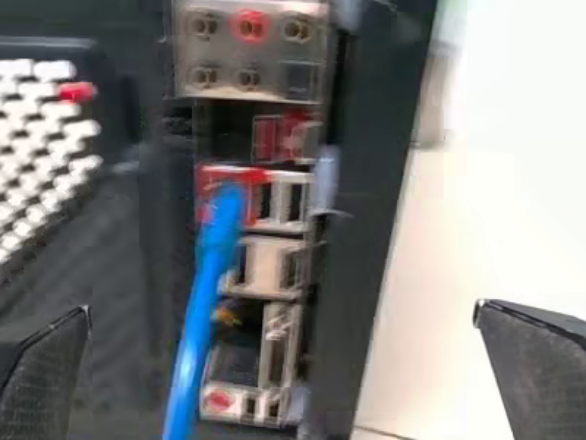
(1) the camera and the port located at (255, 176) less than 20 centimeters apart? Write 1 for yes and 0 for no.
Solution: 1
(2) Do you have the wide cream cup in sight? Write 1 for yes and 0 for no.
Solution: 0
